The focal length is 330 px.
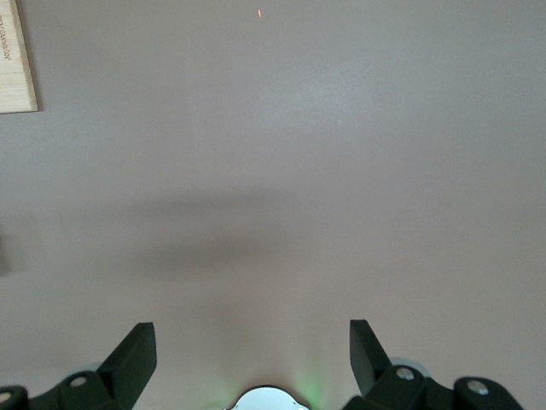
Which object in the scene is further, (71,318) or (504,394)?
(71,318)

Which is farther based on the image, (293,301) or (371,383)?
(293,301)

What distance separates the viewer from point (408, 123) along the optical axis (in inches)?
23.52

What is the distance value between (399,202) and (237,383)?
0.519 metres

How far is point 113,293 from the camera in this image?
0.678 meters

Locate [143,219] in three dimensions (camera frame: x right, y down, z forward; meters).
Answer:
(-0.256, 0.025, 0.642)

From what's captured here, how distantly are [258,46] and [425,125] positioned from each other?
33.1cm

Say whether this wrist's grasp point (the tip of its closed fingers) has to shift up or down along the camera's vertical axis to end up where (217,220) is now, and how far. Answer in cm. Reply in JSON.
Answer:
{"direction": "up", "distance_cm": 3.2}

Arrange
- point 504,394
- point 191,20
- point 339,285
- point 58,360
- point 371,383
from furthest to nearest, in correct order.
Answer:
point 58,360 → point 339,285 → point 191,20 → point 371,383 → point 504,394

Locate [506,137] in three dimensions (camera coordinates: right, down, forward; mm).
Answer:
(424, -125, 600)

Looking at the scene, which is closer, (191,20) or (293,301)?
(191,20)

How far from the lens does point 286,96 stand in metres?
0.590

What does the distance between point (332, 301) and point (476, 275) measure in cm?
29.3

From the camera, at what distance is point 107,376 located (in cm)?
11.3

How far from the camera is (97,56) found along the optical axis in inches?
22.84

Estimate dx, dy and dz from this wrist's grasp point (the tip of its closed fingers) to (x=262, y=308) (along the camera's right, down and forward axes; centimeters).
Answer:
(-1.6, 15.1, 51.6)

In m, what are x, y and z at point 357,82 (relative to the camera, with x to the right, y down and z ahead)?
(0.145, -0.220, 0.583)

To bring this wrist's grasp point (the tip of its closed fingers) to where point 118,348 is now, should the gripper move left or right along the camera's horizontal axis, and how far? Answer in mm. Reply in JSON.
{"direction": "left", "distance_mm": 49}

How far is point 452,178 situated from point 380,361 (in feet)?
1.948

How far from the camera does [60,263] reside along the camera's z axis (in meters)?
0.665

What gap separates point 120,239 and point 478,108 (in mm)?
717

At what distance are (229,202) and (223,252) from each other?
0.102 m

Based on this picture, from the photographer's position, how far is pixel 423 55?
0.572 meters

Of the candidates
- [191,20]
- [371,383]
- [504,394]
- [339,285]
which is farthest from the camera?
[339,285]

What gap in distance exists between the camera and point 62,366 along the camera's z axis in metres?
0.716

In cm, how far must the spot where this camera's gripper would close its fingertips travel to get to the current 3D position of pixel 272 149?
47.6

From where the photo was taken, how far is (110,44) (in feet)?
1.889
